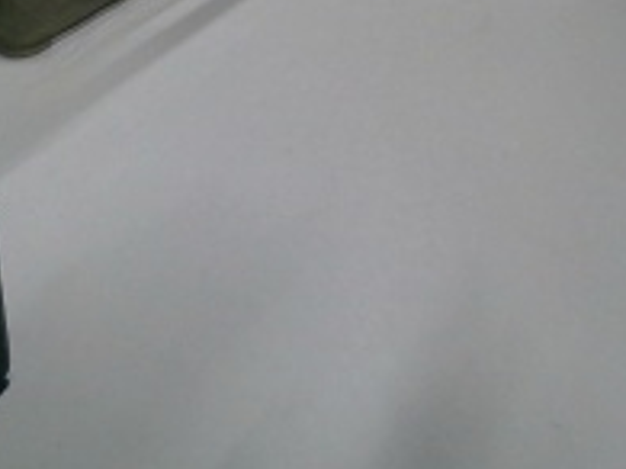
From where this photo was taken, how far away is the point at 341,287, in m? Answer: 0.180 m
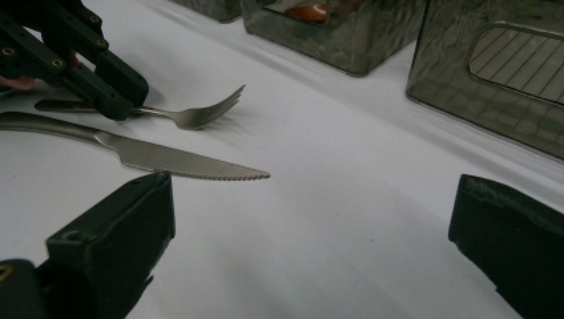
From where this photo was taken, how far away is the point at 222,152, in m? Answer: 0.186 m
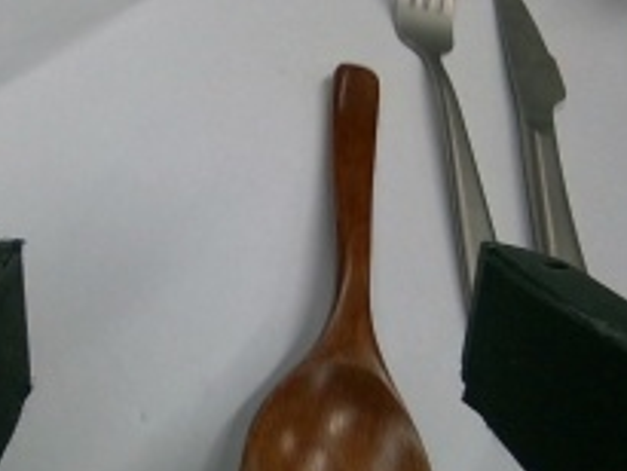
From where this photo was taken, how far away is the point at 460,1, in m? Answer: 0.298 m
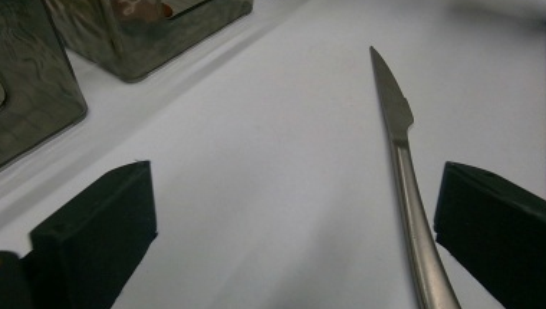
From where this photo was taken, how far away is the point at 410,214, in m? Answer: 0.167 m
